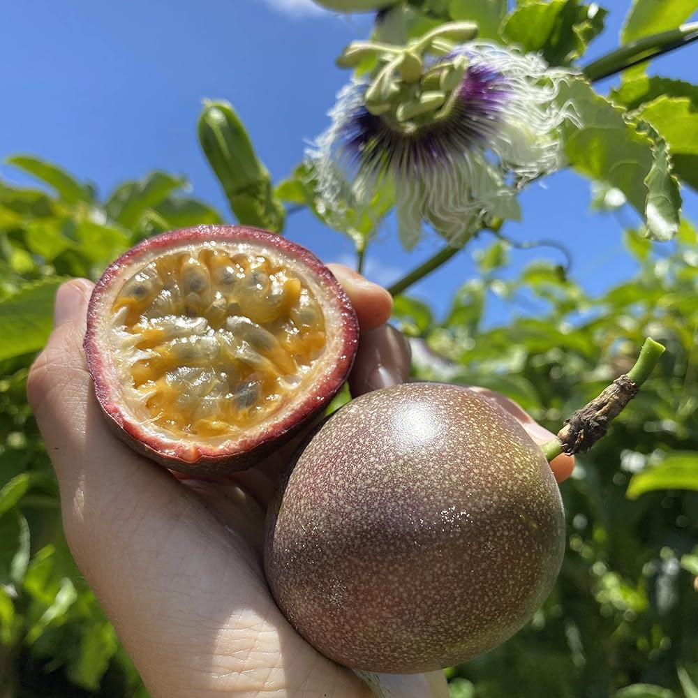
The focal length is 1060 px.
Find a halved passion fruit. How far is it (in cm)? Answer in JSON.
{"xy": [216, 345], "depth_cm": 27.1}
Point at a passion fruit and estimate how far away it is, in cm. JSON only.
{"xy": [415, 530], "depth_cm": 22.4}
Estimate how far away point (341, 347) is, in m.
0.269
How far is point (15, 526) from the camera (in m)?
0.300
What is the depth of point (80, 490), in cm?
25.6
